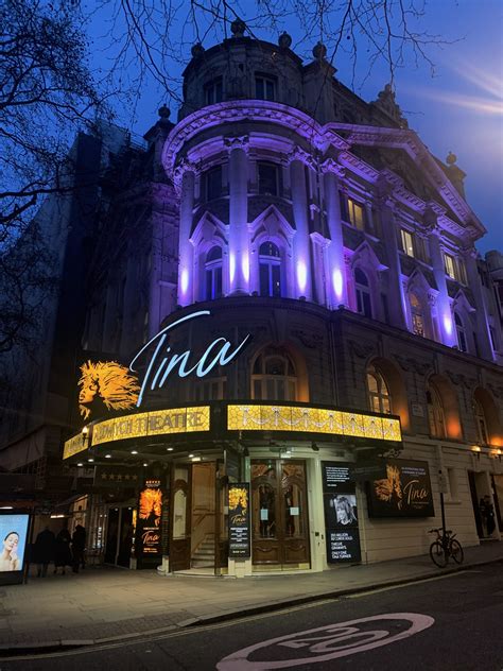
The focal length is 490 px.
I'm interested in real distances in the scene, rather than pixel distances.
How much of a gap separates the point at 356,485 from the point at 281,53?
2077 centimetres

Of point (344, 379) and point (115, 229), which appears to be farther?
point (115, 229)

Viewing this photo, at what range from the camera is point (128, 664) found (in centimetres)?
675

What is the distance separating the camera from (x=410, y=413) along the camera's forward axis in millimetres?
22688

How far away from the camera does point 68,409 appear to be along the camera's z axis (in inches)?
1144

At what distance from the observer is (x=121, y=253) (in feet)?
104

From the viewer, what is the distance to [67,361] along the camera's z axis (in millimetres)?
33406

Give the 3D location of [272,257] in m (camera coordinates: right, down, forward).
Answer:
(0.90, -3.38, 21.42)

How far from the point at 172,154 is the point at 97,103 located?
15.9m

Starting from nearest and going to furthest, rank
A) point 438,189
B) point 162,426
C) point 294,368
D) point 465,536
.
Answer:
point 162,426, point 294,368, point 465,536, point 438,189

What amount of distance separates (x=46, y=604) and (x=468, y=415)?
2222 centimetres

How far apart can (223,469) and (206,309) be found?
6227 millimetres

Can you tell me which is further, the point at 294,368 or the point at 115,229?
the point at 115,229

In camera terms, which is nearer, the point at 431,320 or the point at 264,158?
the point at 264,158

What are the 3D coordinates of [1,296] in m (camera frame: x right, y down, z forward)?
(-20.33, -3.15, 40.25)

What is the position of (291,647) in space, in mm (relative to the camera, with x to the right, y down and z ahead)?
(583, 4560, 7246)

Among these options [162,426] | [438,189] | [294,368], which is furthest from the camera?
[438,189]

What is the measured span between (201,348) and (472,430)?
640 inches

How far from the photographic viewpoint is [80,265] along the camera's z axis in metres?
36.8

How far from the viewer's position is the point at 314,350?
19812 millimetres

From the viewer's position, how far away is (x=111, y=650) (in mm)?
7602

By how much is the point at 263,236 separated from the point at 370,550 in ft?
43.4

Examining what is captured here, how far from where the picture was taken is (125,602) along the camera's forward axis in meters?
11.5
